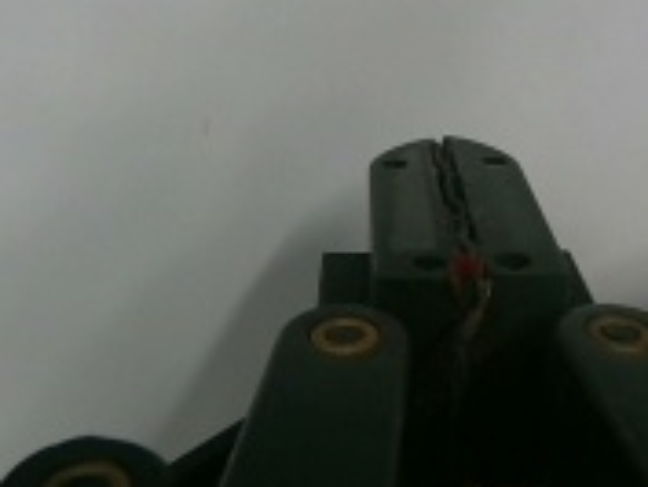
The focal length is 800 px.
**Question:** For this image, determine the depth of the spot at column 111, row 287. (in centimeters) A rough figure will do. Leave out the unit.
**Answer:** 13

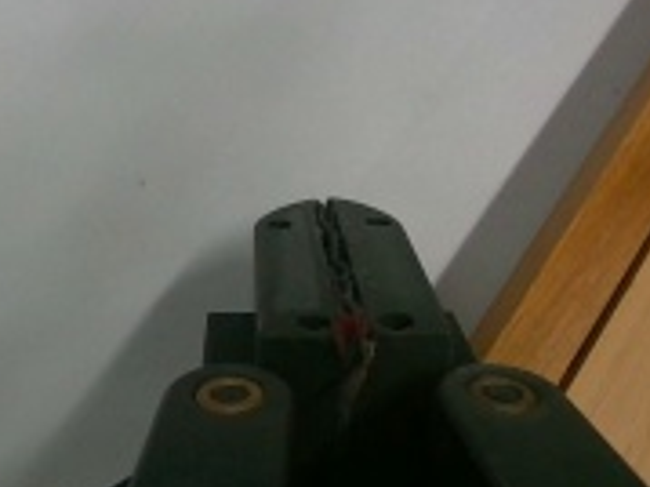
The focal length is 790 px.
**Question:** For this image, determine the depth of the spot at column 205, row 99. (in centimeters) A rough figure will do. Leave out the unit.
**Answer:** 12

